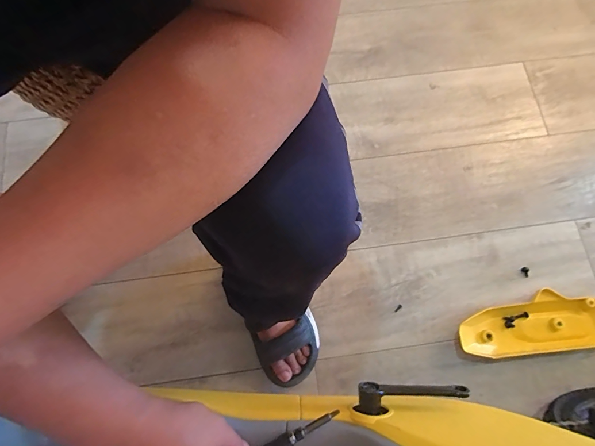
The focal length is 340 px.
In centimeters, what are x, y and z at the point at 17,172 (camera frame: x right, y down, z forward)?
(-63.9, -11.6, 79.6)

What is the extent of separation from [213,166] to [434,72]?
2.610 feet

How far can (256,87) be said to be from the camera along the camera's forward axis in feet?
0.52

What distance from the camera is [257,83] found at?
15.8cm

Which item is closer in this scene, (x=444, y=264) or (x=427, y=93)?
(x=444, y=264)

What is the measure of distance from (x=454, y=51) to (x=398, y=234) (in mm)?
484

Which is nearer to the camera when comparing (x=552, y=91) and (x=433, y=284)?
(x=433, y=284)

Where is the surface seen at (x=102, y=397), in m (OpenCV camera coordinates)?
(-0.146, 0.131, 0.258)

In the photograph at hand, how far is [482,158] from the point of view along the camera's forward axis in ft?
2.40

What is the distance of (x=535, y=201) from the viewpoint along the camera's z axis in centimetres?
70.8

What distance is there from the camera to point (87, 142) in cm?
14.9

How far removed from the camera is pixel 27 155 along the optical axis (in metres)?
0.79

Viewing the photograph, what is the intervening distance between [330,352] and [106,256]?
0.56m

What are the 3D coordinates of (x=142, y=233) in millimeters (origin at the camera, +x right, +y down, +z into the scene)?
(-73, 5, 162)

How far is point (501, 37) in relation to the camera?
2.689 feet

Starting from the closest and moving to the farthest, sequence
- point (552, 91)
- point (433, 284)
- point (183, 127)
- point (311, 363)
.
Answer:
point (183, 127)
point (311, 363)
point (433, 284)
point (552, 91)

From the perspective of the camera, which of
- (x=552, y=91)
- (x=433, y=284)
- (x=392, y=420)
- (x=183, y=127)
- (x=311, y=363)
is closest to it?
(x=183, y=127)

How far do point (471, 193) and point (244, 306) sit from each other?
0.53 metres

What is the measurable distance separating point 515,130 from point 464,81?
16.3 cm

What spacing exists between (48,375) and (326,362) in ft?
1.57

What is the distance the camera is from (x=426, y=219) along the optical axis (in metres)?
0.70

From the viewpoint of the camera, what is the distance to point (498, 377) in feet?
2.04

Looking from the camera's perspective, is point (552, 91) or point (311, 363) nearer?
point (311, 363)
